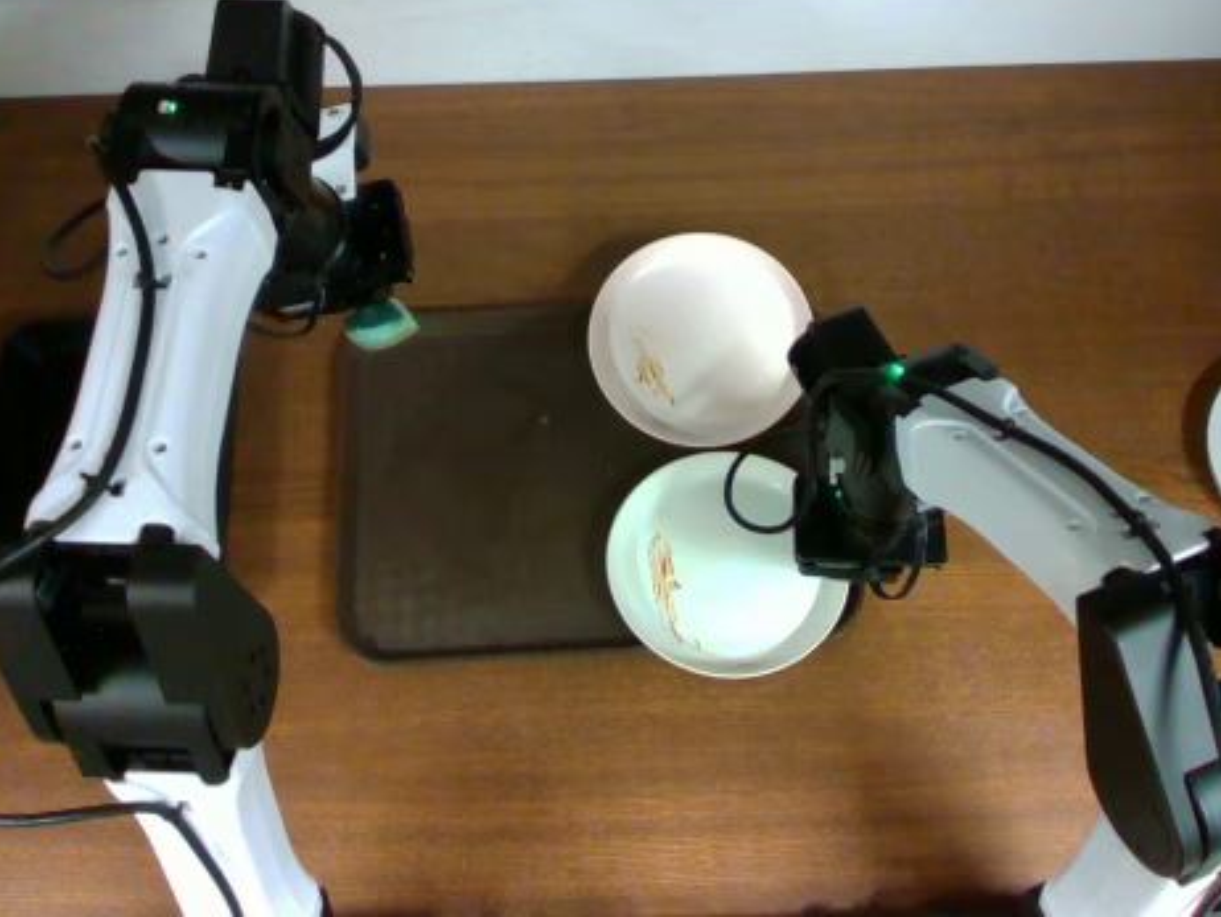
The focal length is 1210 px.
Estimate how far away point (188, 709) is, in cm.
50.9
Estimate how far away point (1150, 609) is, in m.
0.46
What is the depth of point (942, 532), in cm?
81.5
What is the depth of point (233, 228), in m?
0.54
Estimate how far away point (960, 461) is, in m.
0.59
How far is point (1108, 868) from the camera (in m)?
0.59
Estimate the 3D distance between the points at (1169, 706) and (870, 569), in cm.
34.9
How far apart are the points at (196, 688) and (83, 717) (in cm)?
6.0
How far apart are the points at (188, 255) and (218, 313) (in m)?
0.03
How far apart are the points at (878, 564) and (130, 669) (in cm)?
47.7
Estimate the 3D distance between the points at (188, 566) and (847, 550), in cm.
46.5
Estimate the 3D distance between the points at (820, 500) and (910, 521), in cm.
8.0
